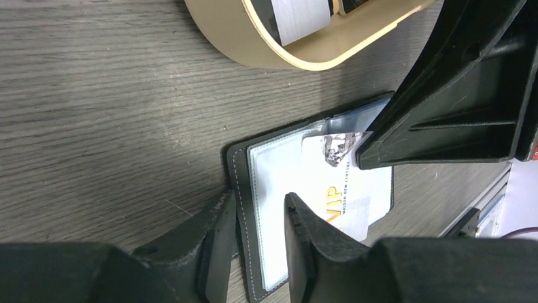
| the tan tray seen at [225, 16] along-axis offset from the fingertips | 14 mm. |
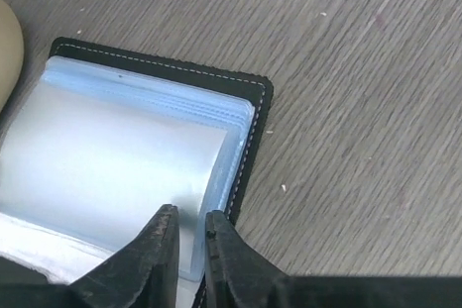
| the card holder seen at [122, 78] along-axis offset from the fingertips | 64 mm. |
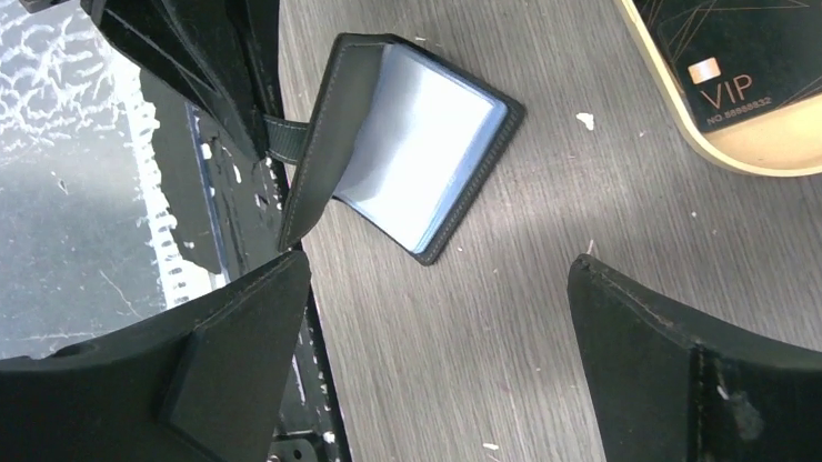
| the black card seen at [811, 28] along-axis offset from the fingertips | 98 mm. |
